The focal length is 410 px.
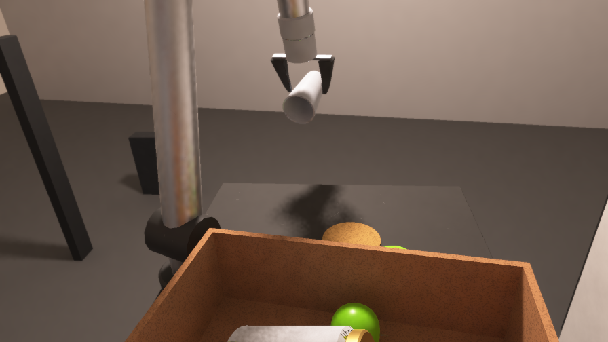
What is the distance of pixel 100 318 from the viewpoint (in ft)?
5.815

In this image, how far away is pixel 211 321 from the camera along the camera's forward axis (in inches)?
22.04

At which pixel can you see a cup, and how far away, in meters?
(300, 106), 0.870 meters

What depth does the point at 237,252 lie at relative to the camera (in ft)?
1.812

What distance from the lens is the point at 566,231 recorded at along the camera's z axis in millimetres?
2167

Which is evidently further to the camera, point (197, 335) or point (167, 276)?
point (167, 276)

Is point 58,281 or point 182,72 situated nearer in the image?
point 182,72

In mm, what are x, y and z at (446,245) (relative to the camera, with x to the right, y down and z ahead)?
(241, 126, 687)

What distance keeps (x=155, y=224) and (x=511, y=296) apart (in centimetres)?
46.9

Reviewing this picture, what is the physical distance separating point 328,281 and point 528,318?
0.764ft

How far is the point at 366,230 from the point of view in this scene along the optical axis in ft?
2.387

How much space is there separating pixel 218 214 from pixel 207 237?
0.886ft

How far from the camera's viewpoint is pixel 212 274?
0.556m

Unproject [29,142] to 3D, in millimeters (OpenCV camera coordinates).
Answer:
(-1232, -126, 1819)

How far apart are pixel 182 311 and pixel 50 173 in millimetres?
1763

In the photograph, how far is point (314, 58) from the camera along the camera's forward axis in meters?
0.783

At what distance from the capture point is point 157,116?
511 millimetres
